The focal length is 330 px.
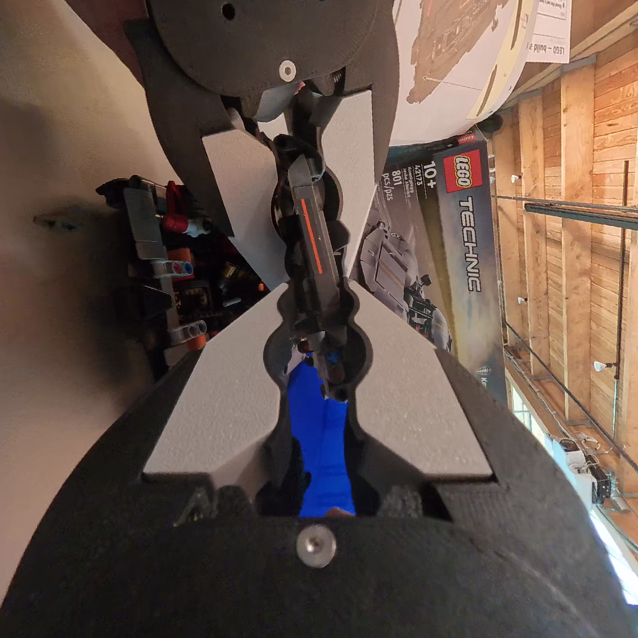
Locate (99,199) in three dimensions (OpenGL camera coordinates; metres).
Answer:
(-0.112, 0.061, -0.171)

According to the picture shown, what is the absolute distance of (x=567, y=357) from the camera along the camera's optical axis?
4.622 m

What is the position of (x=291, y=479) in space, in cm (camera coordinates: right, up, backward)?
(-1.6, -9.6, -19.9)

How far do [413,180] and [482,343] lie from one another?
0.773 ft

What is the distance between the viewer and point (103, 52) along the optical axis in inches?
7.46

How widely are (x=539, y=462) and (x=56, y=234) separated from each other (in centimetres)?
19.0

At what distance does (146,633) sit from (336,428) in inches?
10.72

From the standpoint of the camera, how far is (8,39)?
14.0 centimetres

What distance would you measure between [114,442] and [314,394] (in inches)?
11.45

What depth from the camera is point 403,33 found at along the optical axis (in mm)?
243

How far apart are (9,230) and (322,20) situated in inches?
5.44

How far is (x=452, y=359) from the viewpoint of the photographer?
3.55 inches

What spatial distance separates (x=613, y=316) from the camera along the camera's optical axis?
12.648ft

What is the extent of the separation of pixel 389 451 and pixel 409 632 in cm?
2.8

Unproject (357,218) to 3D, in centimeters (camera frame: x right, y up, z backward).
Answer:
(2.0, 5.0, -16.5)

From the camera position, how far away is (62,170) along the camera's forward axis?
154 millimetres

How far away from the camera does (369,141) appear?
14.4cm

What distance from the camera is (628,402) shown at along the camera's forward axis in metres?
3.409
